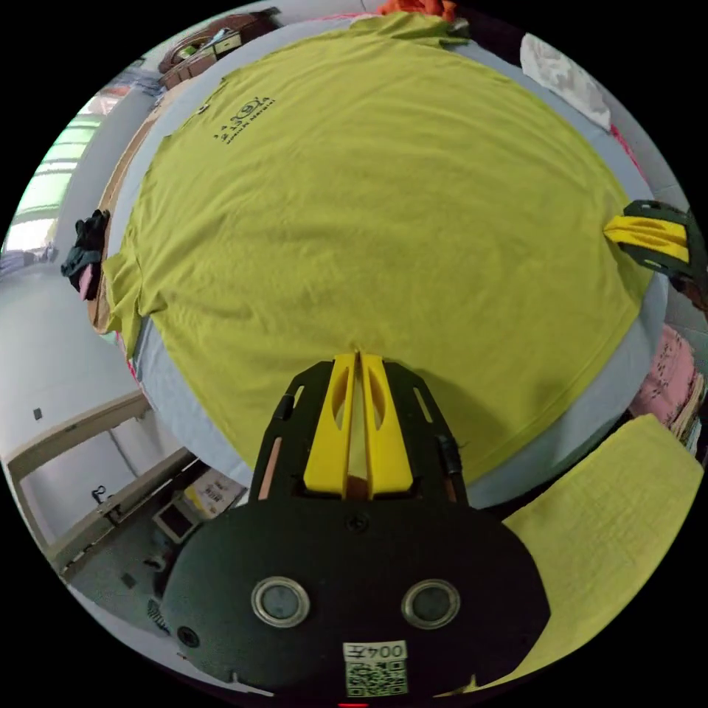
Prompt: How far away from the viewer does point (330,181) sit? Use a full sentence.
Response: Point (330,181) is at a depth of 0.121 meters.

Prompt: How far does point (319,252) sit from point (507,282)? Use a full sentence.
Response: The segment joining point (507,282) and point (319,252) has a length of 0.132 meters.

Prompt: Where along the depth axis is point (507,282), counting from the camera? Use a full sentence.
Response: Point (507,282) has a depth from the camera of 0.113 meters.

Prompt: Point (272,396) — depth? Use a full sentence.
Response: The depth of point (272,396) is 0.169 meters.

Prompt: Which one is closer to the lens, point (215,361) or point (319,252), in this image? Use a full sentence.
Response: Between point (215,361) and point (319,252), the lens is nearest to point (319,252).

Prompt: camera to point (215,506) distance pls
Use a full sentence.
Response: The photo places point (215,506) at a depth of 0.883 meters.

